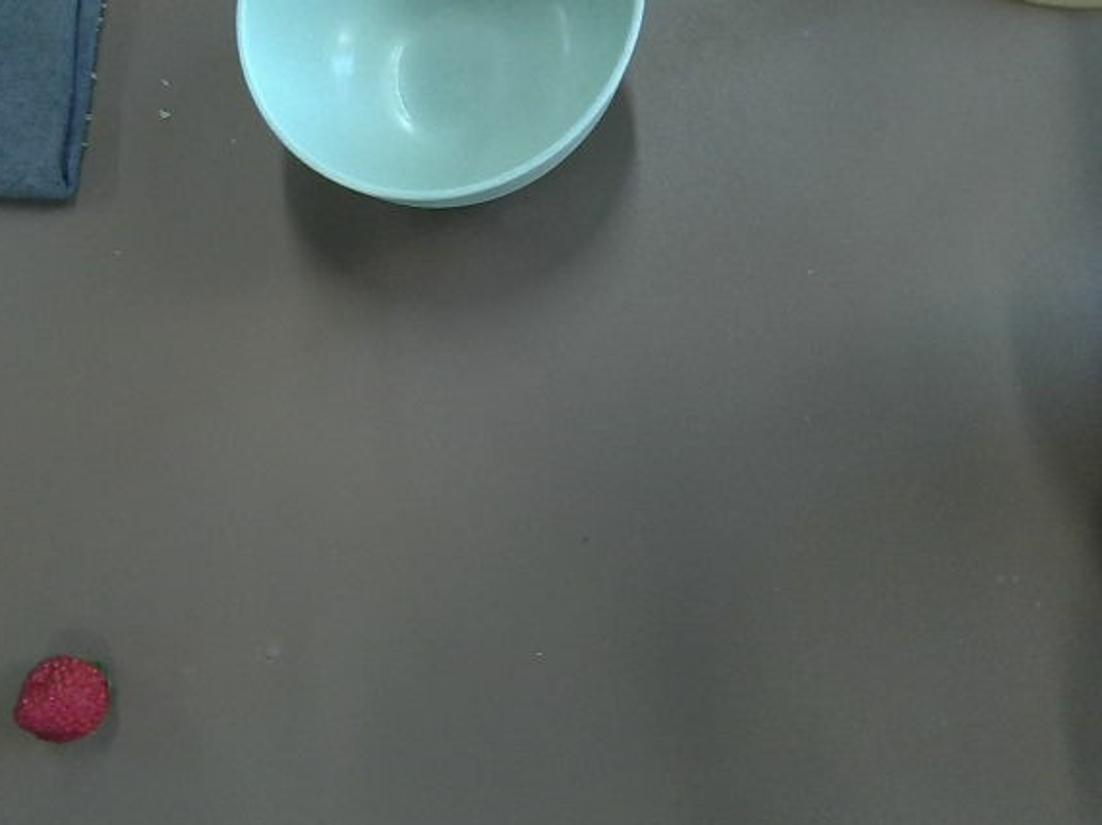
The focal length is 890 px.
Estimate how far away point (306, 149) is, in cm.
29.3
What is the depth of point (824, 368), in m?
0.31
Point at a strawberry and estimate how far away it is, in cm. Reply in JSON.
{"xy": [64, 696], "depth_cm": 32.3}
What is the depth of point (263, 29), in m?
0.30
